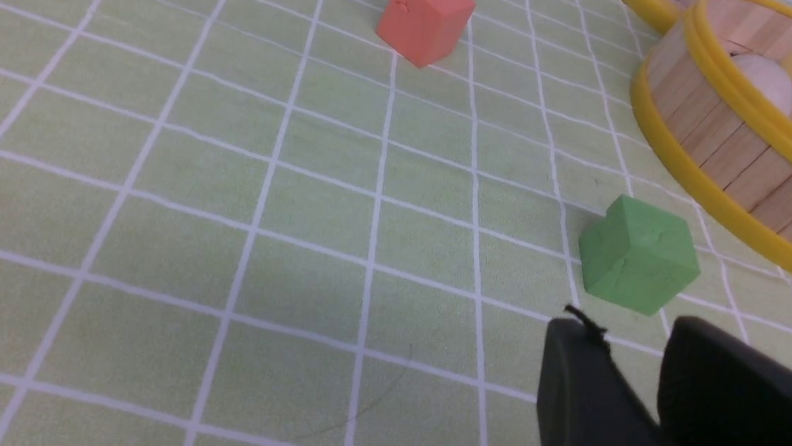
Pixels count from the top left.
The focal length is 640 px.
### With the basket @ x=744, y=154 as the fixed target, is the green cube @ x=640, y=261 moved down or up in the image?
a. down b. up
b. up

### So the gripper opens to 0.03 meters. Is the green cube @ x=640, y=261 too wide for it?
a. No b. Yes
b. Yes

